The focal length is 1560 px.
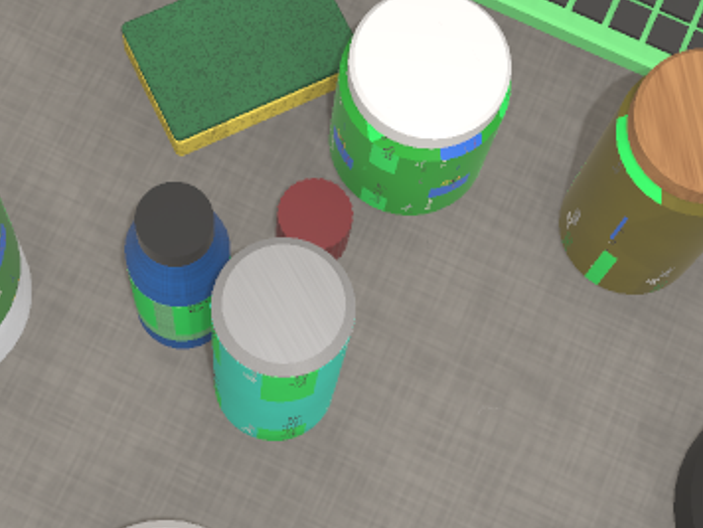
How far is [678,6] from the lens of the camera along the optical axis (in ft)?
2.441

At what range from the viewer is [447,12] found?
0.647 meters

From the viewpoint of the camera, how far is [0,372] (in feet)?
2.251

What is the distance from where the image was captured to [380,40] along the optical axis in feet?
2.104

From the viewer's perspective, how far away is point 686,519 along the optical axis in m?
0.668

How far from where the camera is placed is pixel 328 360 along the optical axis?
1.853 feet
